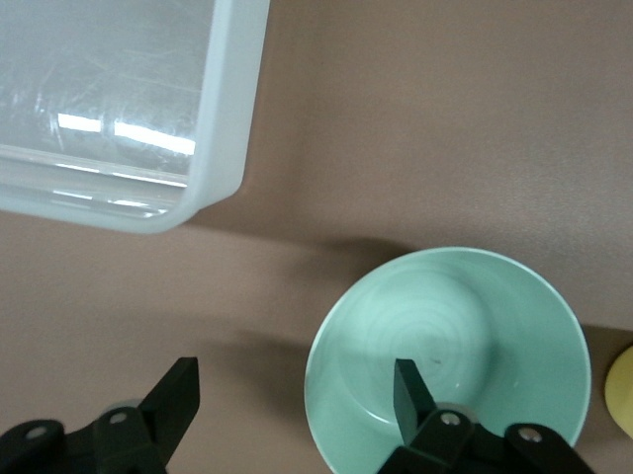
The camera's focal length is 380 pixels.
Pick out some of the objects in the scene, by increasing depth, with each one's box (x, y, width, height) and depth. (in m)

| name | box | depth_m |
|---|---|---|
| clear plastic container | [0, 0, 269, 232] | 0.186 |
| mint green bowl | [305, 248, 285, 226] | 0.201 |

